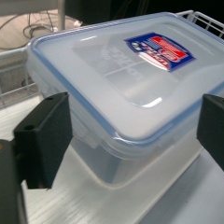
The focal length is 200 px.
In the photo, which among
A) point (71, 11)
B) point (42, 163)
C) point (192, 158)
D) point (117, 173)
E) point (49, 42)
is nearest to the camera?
point (42, 163)

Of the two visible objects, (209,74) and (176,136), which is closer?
(176,136)

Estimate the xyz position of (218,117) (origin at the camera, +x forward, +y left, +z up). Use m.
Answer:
(0.088, -0.048, -0.002)

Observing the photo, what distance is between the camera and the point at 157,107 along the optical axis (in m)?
0.133

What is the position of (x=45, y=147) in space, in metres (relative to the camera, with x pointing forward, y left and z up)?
(0.077, 0.025, -0.013)

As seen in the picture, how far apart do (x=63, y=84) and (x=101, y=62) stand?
3.8 centimetres

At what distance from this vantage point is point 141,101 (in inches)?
5.31

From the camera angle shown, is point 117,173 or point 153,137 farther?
point 117,173

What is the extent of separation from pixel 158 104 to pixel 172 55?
0.071 metres

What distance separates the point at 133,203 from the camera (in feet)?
0.489

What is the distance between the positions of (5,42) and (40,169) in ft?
6.156

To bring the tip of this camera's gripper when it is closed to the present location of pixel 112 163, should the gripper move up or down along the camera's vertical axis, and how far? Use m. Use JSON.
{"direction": "down", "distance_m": 0.028}

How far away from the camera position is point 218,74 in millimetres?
175

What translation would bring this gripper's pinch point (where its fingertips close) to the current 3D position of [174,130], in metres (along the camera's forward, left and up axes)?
(0.013, -0.023, -0.005)

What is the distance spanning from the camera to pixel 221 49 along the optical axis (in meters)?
0.206

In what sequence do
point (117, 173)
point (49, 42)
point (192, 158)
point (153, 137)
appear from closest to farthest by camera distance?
1. point (153, 137)
2. point (117, 173)
3. point (49, 42)
4. point (192, 158)

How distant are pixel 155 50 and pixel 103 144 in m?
0.110

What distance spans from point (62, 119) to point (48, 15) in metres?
2.257

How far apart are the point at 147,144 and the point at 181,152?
0.090 meters

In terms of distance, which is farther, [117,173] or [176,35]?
[176,35]

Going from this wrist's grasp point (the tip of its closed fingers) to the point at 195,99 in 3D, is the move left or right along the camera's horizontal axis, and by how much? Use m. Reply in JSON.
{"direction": "right", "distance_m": 0.046}

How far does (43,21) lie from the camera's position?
6.517ft

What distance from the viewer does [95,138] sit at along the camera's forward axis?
118mm

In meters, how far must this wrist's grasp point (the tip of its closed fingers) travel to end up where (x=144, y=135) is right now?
0.009

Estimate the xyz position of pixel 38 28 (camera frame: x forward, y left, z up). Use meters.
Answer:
(1.894, 0.677, 0.776)

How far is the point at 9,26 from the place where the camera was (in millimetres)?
1825

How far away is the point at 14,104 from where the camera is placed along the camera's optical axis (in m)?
0.202
